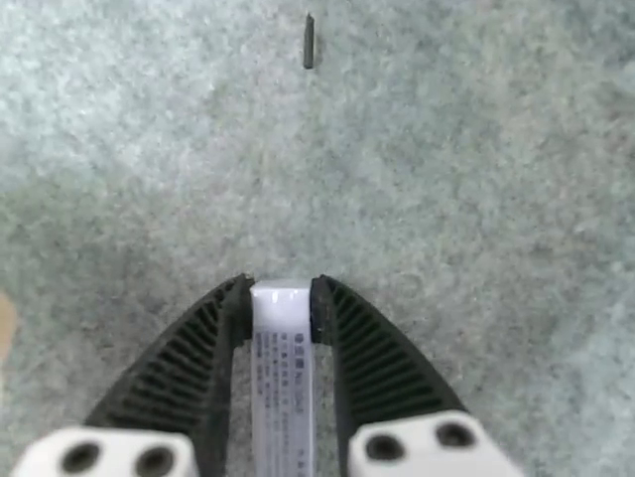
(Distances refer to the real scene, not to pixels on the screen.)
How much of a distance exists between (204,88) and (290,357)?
0.072 metres

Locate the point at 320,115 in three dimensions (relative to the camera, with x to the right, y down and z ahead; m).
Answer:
(0.002, -0.030, 0.116)

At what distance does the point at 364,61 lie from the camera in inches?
4.51

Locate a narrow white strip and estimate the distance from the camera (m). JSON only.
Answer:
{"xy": [283, 378], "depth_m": 0.117}

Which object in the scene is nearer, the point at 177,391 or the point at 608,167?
the point at 177,391

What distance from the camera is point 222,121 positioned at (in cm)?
11.7

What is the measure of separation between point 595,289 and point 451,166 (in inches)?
1.97

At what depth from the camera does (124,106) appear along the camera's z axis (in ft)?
0.386

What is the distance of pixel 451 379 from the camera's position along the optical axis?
123 millimetres

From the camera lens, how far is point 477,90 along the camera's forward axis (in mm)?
115

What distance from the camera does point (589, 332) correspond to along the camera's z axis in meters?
0.121

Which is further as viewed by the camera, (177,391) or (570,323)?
(570,323)

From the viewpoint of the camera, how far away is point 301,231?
0.392 ft

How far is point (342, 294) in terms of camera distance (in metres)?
0.115

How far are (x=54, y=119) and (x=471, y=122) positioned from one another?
10.8 cm

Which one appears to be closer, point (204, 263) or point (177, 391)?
point (177, 391)

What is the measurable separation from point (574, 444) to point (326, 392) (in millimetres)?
70

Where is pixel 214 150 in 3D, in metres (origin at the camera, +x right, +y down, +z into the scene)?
(-0.026, -0.021, 0.118)
